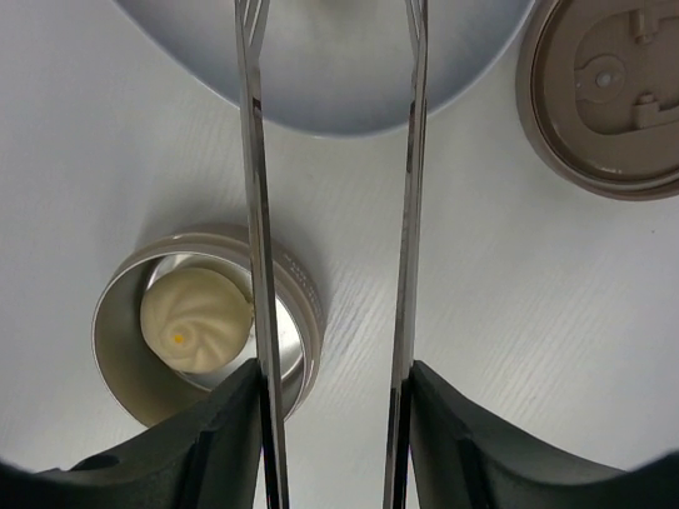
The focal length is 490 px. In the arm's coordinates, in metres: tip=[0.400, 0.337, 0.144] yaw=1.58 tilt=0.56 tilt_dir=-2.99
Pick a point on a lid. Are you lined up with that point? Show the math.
Lid: pixel (628, 80)
Spot straight below the gripper: (359, 266)
Error right in the image ≈ 0.127 m
Error up in the image ≈ 0.092 m
Image right, in the arm's axes = (cos(yaw), sin(yaw)) = (cos(1.58), sin(1.58)) = (-0.009, 1.000)
Image up, in the arm's axes = (-sin(yaw), cos(yaw)) = (-1.000, -0.009)
Move = error right × image right + error up × image up = 0.127 × (-0.009, 1.000) + 0.092 × (-1.000, -0.009) = (-0.093, 0.126) m
Target = tip + move = (0.400, 0.337) + (-0.093, 0.126) = (0.307, 0.463) m
Length of the move = √((-0.093)² + 0.126²) = 0.157 m
Lined up (within 0.02 m)? 0.157 ≥ 0.02, so no
